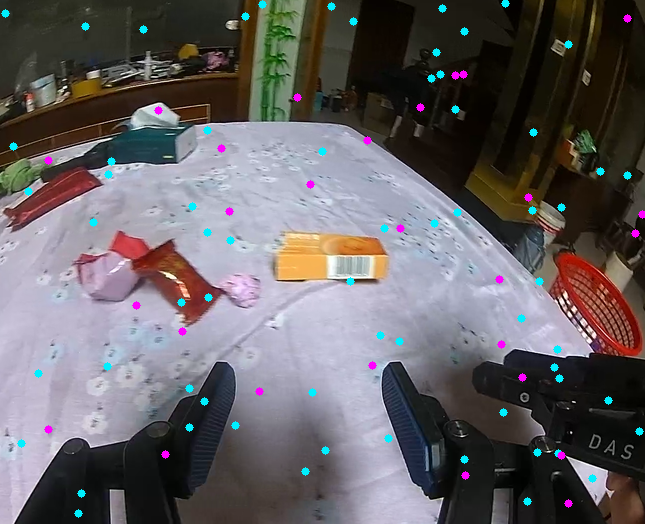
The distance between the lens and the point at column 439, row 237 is 0.402 meters.
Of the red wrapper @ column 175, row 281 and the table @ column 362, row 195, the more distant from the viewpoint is the table.
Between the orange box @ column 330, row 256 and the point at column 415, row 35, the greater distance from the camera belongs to the point at column 415, row 35.
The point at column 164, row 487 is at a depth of 0.048 meters.
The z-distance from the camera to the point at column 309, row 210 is 0.400 meters.
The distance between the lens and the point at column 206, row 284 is 0.251 meters.
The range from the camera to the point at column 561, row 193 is 1.981 meters.
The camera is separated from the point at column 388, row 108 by 3.309 meters.
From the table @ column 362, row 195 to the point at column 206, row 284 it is 0.288 meters.
